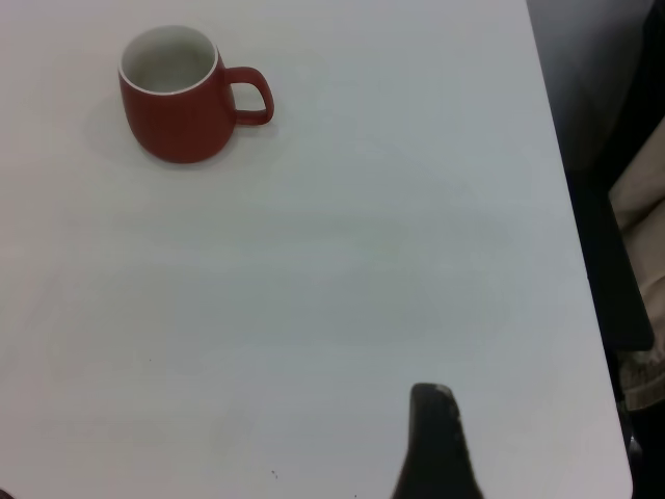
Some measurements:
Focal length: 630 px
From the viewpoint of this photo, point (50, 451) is 44.1 centimeters away.
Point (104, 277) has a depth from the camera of 50.7 centimeters.
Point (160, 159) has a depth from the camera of 56.3 centimeters.
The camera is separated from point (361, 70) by 62.3 centimeters.
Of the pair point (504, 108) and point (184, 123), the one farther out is point (504, 108).
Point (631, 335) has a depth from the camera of 77.5 centimeters.
